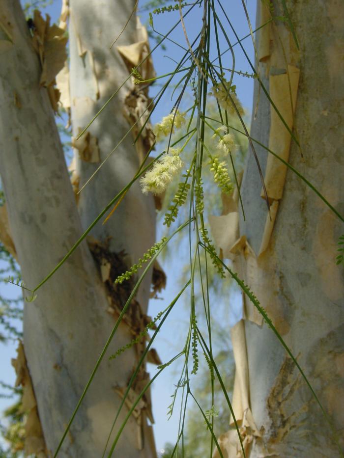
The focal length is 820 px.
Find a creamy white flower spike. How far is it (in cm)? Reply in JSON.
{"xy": [162, 172], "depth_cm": 58.1}
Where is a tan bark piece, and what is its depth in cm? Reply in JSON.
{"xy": [280, 129], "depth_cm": 77.6}
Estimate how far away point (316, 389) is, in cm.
73.0
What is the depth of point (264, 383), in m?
0.771
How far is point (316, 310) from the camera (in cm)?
74.2
